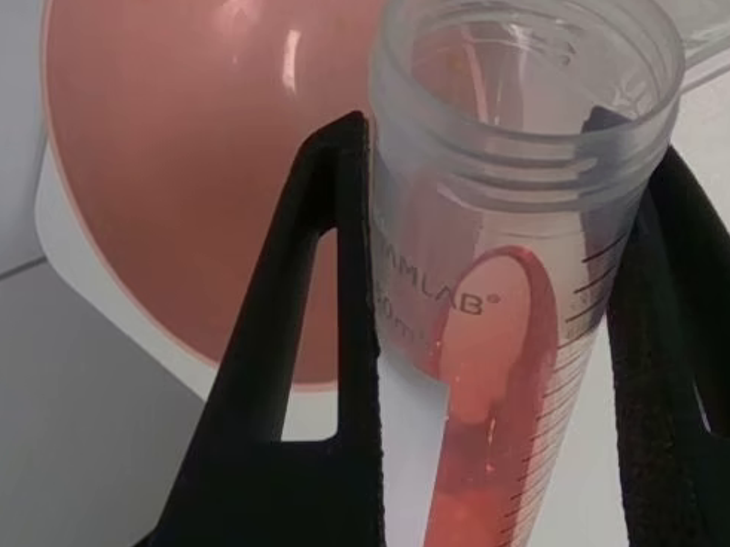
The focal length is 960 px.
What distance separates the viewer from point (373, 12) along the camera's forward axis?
29.6cm

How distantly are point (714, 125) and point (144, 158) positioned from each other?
178 millimetres

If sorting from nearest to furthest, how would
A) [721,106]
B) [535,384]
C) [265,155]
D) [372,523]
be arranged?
[372,523] → [535,384] → [721,106] → [265,155]

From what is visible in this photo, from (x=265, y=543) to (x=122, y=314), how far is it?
375mm

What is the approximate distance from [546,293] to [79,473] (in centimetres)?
60.6

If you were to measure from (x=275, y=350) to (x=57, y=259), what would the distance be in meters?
0.379

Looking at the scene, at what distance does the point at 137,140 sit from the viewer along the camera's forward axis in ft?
1.028

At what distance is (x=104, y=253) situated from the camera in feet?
0.992

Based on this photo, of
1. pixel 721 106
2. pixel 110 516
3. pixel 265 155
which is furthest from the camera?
pixel 110 516

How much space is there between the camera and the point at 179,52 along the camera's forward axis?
308 millimetres

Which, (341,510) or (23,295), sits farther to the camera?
(23,295)

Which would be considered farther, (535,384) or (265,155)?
(265,155)

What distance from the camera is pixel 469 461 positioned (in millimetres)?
129

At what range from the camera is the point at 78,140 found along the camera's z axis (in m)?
0.301

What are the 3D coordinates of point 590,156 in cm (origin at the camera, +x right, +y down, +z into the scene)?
(2.3, -1.2, 9.5)

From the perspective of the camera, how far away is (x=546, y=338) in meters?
0.112

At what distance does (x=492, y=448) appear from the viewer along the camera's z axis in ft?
0.416

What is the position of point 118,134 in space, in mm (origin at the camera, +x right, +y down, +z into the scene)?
(-79, -45, 309)

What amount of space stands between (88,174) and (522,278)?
227 millimetres

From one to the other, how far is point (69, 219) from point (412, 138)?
358 mm

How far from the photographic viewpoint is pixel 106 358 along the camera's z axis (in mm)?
593

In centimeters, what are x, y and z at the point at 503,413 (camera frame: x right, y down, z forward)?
(1.7, 1.7, 12.2)

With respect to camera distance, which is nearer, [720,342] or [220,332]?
[720,342]
